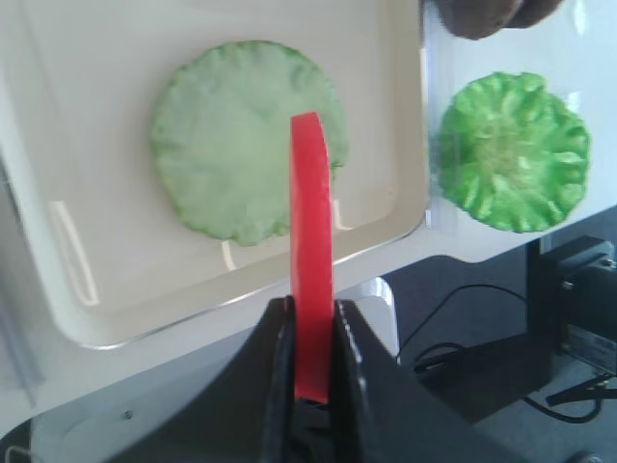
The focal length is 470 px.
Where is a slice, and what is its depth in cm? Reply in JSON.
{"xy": [219, 132], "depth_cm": 26.5}
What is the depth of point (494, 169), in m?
0.354
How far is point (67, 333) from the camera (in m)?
0.251
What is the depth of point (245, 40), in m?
0.283
